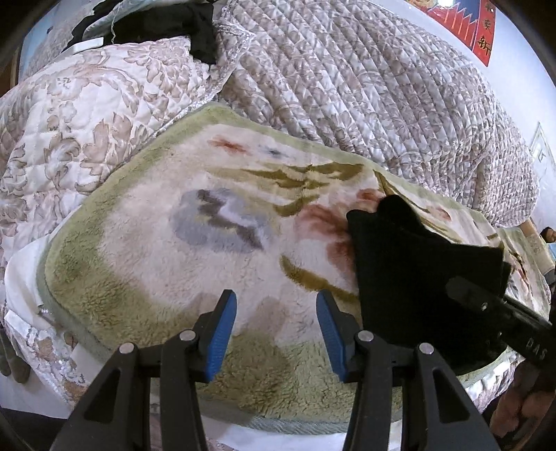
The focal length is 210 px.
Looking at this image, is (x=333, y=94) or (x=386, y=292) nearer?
(x=386, y=292)

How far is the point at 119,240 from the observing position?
0.462ft

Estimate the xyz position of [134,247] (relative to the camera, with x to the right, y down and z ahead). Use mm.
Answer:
(-111, 8, 143)

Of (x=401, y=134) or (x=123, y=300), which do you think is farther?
(x=401, y=134)

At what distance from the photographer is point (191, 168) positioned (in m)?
0.229

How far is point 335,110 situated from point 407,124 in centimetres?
20.6

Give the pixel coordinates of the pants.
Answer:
(410, 271)

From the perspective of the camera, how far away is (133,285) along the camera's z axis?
12.5 cm

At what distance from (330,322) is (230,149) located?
0.928 feet

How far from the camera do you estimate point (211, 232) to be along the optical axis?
0.177 metres

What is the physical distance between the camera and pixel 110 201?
6.20 inches

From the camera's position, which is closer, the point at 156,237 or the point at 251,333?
the point at 251,333

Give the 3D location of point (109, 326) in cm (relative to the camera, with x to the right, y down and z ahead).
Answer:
(-10.8, 5.8, 10.0)

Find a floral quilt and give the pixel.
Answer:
(69, 121)

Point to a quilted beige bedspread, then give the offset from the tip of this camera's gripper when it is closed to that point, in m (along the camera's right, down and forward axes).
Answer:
(364,87), offset (0.218, -0.402, 0.261)

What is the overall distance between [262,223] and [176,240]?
0.281 ft

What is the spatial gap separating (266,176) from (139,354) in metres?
0.253

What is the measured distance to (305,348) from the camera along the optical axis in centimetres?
13.2

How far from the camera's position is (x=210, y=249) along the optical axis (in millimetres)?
165

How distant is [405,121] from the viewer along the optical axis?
41.7 centimetres
